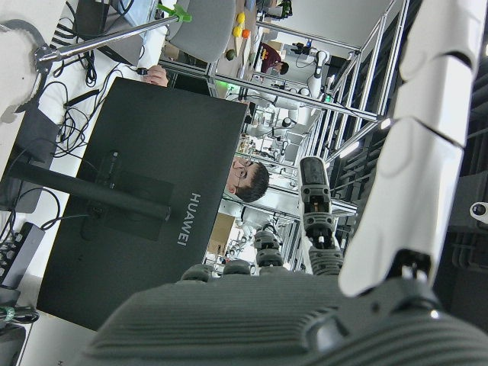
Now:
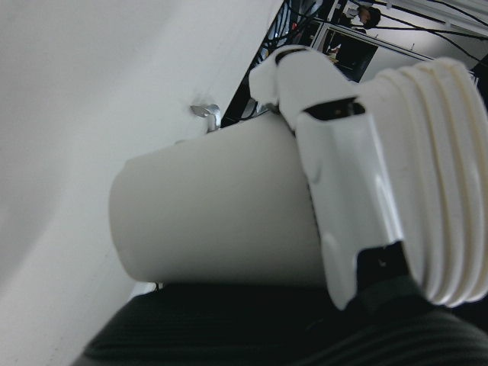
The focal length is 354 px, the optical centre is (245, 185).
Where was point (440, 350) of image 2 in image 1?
on the gripper
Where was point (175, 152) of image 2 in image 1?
out of view
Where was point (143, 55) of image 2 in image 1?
out of view
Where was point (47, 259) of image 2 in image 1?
out of view
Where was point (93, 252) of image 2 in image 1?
out of view
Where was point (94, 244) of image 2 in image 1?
out of view
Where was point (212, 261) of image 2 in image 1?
out of view
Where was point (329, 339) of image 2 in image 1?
on the gripper
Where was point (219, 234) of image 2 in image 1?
out of view
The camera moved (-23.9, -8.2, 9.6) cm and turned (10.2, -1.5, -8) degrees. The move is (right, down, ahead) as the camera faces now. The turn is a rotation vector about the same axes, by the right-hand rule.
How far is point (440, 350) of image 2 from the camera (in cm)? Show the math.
Same point in image 1: it moves with the camera, so can't triangulate
Depth by eye: about 7.3 cm
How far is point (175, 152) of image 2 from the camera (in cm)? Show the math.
Same point in image 1: out of view, so can't triangulate
Depth by eye: about 12.8 cm
